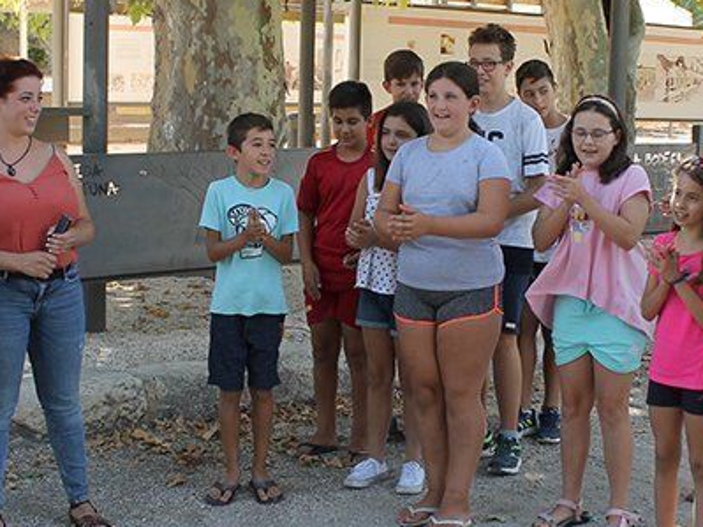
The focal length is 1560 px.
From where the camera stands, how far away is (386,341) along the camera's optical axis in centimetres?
681

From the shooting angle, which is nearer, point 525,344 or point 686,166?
point 686,166

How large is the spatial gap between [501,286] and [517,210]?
0.59 metres

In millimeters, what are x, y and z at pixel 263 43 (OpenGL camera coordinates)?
(-568, 1424, -10231)

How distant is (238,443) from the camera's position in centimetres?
670

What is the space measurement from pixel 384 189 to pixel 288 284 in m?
5.59

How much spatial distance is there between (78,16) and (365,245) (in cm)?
1175

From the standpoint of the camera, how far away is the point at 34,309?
5949 millimetres

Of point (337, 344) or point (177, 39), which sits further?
point (177, 39)

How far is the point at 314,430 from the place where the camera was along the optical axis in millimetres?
7794

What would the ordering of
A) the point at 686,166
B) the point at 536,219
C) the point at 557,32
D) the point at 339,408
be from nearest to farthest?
the point at 686,166, the point at 536,219, the point at 339,408, the point at 557,32

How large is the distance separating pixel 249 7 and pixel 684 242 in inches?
194

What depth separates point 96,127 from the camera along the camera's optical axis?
8.64m

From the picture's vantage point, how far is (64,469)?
615cm

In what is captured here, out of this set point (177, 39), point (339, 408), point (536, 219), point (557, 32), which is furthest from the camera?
point (557, 32)

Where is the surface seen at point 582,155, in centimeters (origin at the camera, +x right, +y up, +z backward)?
(89, 42, -604)

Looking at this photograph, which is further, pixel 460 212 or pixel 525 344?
pixel 525 344

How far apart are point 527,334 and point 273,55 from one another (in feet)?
11.3

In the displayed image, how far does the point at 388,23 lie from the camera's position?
13.3 metres

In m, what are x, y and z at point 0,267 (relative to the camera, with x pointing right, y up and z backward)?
(-1.27, -0.01, -5.72)

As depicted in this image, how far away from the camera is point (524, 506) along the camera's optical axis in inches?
260

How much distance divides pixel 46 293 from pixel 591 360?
211 cm

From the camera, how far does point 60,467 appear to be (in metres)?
6.18
